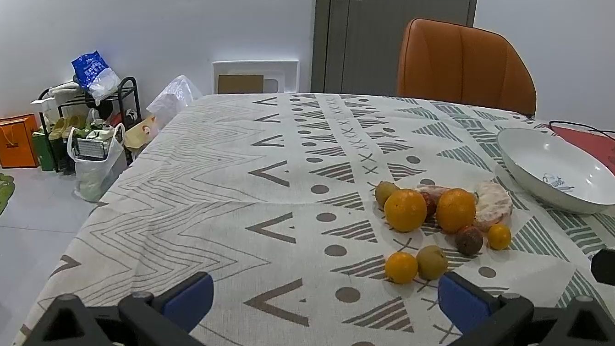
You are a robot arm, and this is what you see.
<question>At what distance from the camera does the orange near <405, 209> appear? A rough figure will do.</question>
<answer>30 cm</answer>
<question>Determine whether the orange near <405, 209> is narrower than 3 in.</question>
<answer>Yep</answer>
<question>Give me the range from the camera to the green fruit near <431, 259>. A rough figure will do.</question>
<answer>26 cm</answer>
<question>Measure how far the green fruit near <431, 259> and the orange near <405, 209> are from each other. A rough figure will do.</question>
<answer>6 cm</answer>
